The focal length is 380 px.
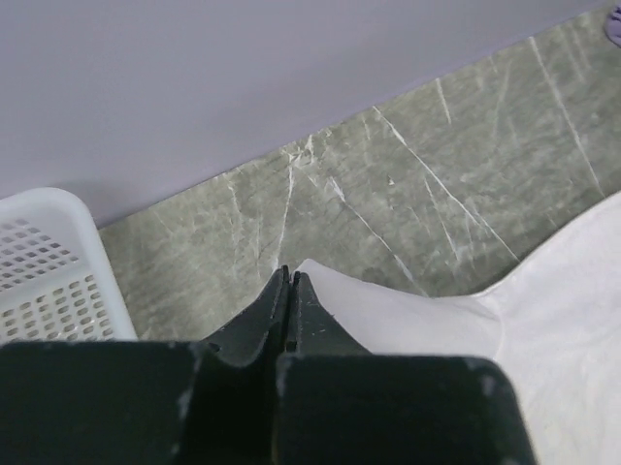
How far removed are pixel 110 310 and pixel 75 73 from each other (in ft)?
0.541

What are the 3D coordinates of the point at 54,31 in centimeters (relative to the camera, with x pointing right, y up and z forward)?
(-12.7, 10.2, 18.8)

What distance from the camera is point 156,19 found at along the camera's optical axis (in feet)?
0.687

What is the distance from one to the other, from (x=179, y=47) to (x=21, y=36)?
82 millimetres

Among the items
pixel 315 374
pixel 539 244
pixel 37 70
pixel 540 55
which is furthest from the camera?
pixel 540 55

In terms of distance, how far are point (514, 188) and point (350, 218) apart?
194 millimetres

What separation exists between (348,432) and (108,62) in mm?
252

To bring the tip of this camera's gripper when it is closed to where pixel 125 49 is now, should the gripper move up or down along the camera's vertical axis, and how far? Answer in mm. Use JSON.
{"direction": "up", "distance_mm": 125}

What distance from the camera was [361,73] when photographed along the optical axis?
371 mm

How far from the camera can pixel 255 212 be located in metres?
0.406

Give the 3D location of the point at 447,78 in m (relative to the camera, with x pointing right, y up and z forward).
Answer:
(0.171, 0.193, 0.466)

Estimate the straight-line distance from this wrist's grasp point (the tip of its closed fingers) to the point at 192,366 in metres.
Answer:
0.114

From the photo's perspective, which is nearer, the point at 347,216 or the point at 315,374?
the point at 315,374

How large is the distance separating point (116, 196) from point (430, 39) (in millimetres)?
343

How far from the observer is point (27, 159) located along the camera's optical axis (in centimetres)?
25.8

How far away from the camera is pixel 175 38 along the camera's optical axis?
227mm

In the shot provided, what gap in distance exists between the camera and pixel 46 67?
20.3 centimetres

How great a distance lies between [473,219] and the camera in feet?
1.369

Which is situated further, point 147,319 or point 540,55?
point 540,55

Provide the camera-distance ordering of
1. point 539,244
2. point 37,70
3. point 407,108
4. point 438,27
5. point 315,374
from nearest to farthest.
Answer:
point 315,374 < point 37,70 < point 438,27 < point 539,244 < point 407,108

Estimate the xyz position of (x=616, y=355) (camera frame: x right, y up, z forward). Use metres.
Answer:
(0.316, -0.123, 0.386)

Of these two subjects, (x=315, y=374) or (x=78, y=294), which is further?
(x=78, y=294)

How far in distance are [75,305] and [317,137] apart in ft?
1.002

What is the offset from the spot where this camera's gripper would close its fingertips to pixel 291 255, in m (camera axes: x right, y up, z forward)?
(-0.012, -0.003, 0.246)

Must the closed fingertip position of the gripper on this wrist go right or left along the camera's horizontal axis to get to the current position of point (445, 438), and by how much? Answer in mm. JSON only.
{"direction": "right", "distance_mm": 17}

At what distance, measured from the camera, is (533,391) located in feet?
1.218

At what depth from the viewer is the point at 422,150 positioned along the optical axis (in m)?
0.437
